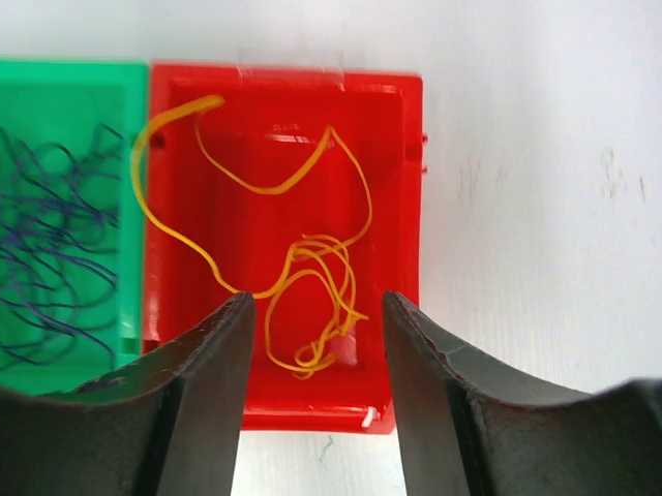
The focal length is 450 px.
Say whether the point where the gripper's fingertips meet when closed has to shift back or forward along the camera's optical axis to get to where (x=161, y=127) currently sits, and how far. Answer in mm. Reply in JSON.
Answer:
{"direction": "forward", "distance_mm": 42}

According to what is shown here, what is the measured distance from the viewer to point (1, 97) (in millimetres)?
203

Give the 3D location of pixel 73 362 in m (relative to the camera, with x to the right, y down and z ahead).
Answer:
(-0.153, 0.068, 0.260)

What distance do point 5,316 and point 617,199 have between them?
376 millimetres

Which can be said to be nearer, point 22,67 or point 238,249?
point 22,67

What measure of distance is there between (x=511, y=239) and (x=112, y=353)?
0.829 ft

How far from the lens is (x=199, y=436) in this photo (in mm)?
81

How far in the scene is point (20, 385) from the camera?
0.791ft

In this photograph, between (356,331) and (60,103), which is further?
(356,331)

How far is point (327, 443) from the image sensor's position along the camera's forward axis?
0.897 feet

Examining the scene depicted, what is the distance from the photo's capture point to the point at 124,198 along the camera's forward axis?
0.190m

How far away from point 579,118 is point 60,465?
320mm

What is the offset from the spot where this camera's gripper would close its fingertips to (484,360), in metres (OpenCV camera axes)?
(0.036, 0.005, -0.060)

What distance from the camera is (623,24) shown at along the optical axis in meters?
0.287

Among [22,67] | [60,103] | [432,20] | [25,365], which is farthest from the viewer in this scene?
[432,20]

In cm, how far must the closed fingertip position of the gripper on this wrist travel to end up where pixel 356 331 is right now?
12.8

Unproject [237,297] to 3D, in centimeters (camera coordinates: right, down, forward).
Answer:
(-2.8, 1.5, 13.4)

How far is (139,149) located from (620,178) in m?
0.283

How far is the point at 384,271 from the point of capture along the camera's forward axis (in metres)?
0.219

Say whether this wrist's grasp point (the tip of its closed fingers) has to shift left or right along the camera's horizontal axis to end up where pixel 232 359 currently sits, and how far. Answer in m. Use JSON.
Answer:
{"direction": "left", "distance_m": 0.019}

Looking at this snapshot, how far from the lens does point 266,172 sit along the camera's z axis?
0.268 m

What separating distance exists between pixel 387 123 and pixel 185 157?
0.098m

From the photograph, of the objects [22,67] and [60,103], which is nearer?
[22,67]

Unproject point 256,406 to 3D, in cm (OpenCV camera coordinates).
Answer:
(-3.8, 8.1, 22.7)

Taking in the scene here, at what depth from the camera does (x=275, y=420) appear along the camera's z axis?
0.227 m

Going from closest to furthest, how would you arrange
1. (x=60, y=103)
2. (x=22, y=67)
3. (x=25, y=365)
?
(x=22, y=67)
(x=60, y=103)
(x=25, y=365)

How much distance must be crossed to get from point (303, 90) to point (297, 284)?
0.118m
